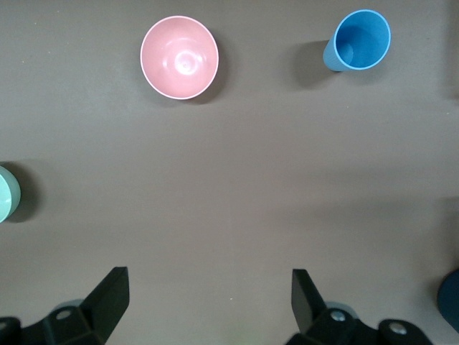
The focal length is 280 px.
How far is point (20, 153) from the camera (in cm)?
57.4
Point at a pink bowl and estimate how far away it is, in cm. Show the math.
Position in the image: (179, 52)
Opposite edges: (179, 16), (179, 98)
Apparent span = 98 - 16 = 82 px
Physical span ~ 13.5 cm
Distance from the camera = focal length * physical span / apparent span = 280 * 13.5 / 82 = 46.1 cm
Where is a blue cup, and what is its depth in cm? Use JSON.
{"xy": [359, 43], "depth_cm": 47.6}
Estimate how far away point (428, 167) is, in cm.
54.4
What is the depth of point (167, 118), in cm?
54.7
